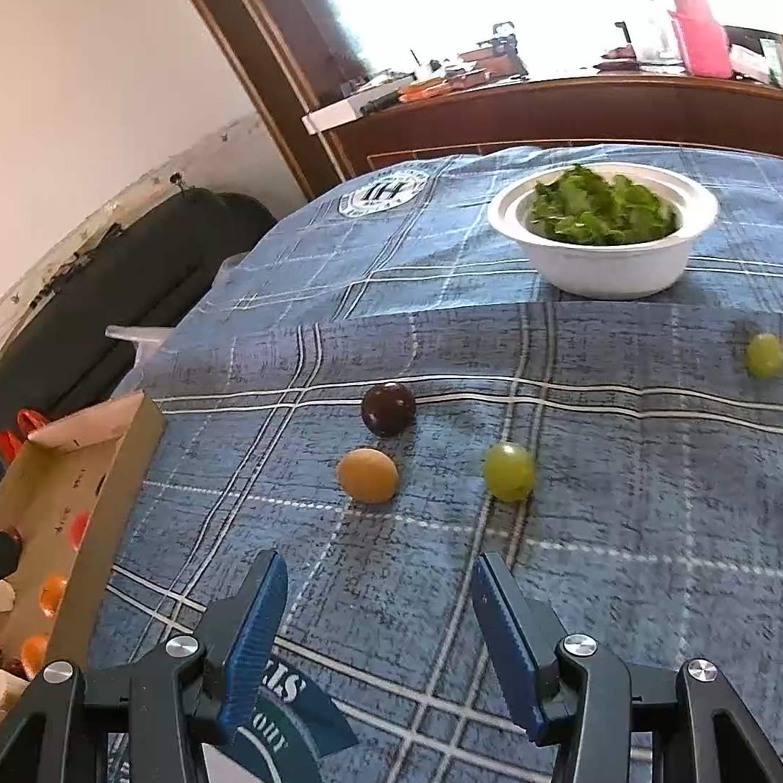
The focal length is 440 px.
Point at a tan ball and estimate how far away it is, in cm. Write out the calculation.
Pixel: (365, 472)
Edges: (337, 475), (398, 475)
Apparent size = 398 - 337 = 61 px
Physical size ≈ 2.8 cm
Distance from the camera = focal length * physical size / apparent size = 440 * 2.8 / 61 = 20.2 cm
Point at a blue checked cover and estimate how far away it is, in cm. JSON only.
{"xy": [728, 518], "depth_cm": 12.9}
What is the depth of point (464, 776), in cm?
11.5
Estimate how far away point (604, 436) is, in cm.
17.9
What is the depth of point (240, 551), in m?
0.22
